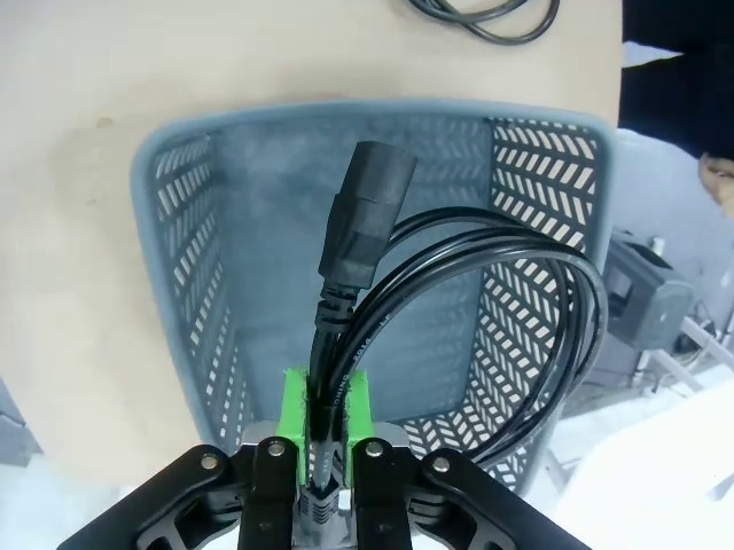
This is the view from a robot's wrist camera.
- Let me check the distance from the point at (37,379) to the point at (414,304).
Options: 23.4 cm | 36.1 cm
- 36.1 cm
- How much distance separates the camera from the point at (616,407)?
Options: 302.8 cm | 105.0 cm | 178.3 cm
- 178.3 cm
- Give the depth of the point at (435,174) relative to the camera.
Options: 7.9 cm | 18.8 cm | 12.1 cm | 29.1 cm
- 29.1 cm
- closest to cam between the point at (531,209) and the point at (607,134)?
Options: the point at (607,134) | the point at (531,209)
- the point at (607,134)
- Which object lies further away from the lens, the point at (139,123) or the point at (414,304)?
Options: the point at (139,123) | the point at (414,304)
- the point at (414,304)
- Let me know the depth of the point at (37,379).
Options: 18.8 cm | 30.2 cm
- 30.2 cm
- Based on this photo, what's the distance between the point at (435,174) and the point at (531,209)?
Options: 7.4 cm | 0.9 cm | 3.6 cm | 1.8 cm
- 7.4 cm
